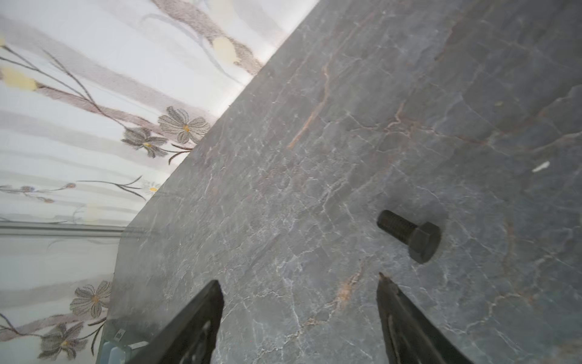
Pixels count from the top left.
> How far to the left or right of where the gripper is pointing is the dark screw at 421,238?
Right: 81 mm.
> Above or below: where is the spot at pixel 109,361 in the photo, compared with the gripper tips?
Below.
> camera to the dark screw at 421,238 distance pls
134 mm.
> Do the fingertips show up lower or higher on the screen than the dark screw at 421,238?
Lower.
